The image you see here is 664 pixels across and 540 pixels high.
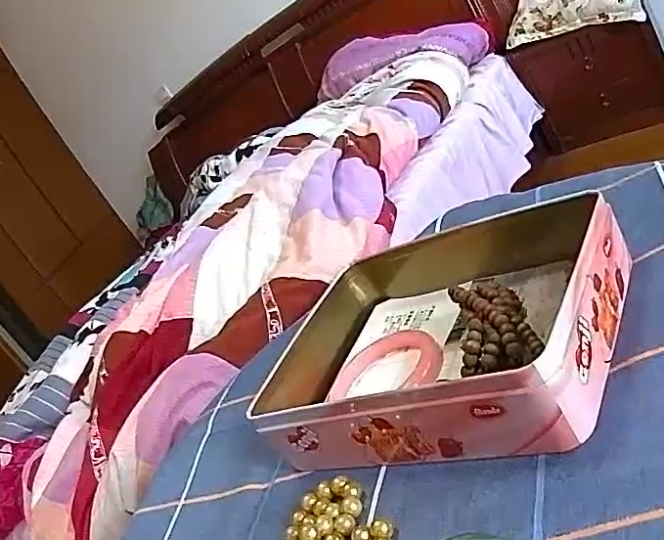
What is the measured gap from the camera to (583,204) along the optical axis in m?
0.318

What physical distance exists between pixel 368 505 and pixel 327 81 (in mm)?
2174

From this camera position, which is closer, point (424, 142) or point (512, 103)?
point (424, 142)

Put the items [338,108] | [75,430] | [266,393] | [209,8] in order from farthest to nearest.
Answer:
1. [209,8]
2. [338,108]
3. [75,430]
4. [266,393]

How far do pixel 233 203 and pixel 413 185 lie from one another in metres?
0.494

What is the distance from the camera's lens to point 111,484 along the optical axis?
2.577 feet

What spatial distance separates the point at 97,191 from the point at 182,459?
3622mm

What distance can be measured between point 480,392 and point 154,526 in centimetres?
28.6

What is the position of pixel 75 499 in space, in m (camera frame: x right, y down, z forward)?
(-0.465, 0.348, 0.924)

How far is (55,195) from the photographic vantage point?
345.5 centimetres

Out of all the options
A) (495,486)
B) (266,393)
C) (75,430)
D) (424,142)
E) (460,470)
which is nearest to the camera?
(495,486)

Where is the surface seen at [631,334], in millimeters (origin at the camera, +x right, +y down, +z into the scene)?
(142, 27, 262)

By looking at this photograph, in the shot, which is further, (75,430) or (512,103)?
(512,103)

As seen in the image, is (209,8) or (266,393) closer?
(266,393)

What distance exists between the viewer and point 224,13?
2.752 meters

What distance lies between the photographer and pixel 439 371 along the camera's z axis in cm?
33.7

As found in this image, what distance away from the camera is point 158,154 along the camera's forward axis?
3.154 m

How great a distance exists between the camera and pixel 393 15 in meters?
2.251

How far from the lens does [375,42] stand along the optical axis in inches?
86.63

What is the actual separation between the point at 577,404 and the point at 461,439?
0.058m

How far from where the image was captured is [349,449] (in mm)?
304

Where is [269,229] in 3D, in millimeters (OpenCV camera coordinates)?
(-112, -74, 1066)

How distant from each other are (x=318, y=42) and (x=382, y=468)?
7.961 ft
